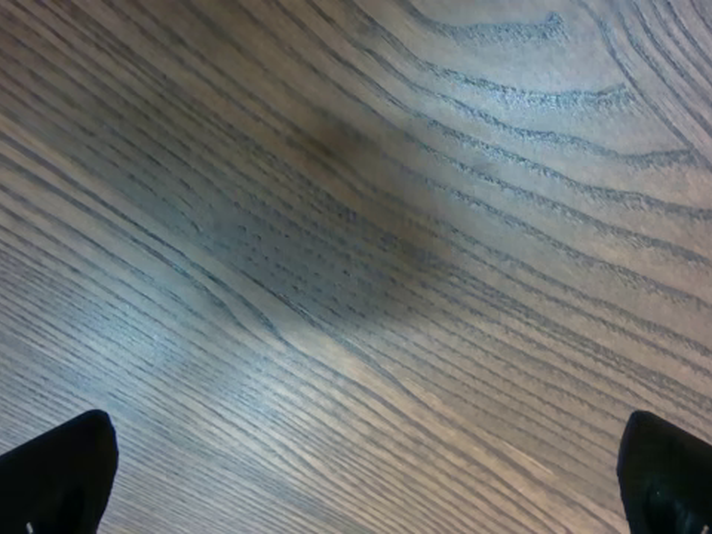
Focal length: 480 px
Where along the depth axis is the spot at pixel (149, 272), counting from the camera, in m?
0.164 m.
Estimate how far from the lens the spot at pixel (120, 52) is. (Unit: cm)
13.7 cm.
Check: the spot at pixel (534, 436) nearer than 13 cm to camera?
Nope.
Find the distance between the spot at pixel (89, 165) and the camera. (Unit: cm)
14.9 cm.
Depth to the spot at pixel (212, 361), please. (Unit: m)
0.178 m.
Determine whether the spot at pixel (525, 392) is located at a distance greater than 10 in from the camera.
Nope.
